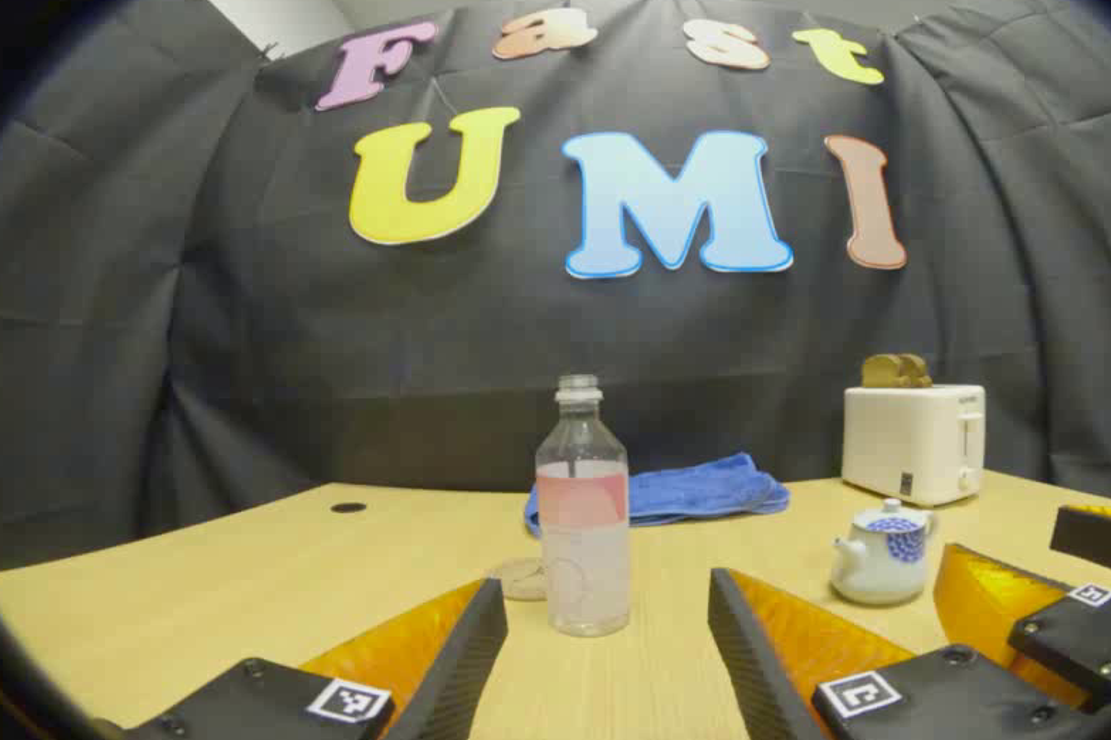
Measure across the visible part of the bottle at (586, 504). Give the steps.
True size ~ 6.0 cm
Edges: (540, 506), (628, 504)
Size in the image = sqrt((628 - 540)**2 + (506 - 504)**2) = 88 px
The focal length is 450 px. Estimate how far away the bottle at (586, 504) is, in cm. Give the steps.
Distance = focal length * true size / size in the image = 450 * 6.0 / 88 = 30.7 cm
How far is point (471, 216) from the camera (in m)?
0.738
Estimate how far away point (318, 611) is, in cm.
30.4
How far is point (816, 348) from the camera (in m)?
0.716
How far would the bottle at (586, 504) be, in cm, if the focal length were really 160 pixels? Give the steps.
Distance = focal length * true size / size in the image = 160 * 6.0 / 88 = 10.9 cm
